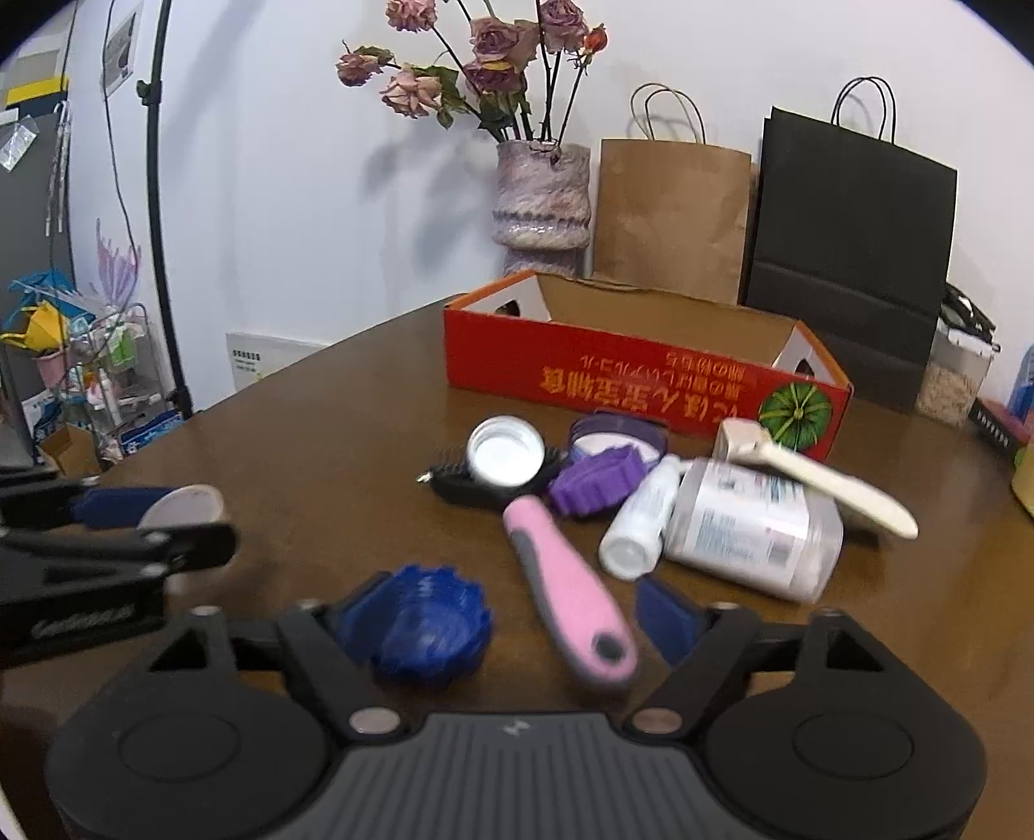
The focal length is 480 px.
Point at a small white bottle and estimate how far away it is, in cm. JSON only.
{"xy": [640, 521], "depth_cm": 22.2}
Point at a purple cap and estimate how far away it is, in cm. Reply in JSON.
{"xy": [598, 482], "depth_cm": 23.7}
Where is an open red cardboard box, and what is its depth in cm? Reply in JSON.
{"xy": [647, 382], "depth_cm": 34.3}
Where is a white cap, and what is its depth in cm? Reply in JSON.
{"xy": [506, 451], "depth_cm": 25.9}
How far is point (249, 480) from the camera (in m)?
0.281
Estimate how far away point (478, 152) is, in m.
0.639
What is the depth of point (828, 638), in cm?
7.3
